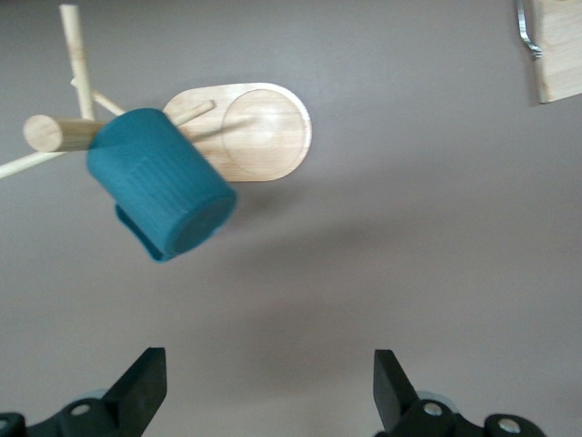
camera to the surface at x=100, y=201 distance pls
534mm
What's the as-the-crow-flies distance from the cup at x=161, y=182 to the rack at x=259, y=132?
269mm
Next: depth of the surface at x=10, y=148 minus depth of the cup at x=161, y=182.
260mm
Can you tell me whether the rack at x=259, y=132 or the surface at x=548, y=419 is closer to the camera?
the rack at x=259, y=132
Relative to the camera, is the surface at x=388, y=134 nearer than the surface at x=123, y=363?
yep
Please report the distance between the lens and the surface at x=457, y=80.
490mm
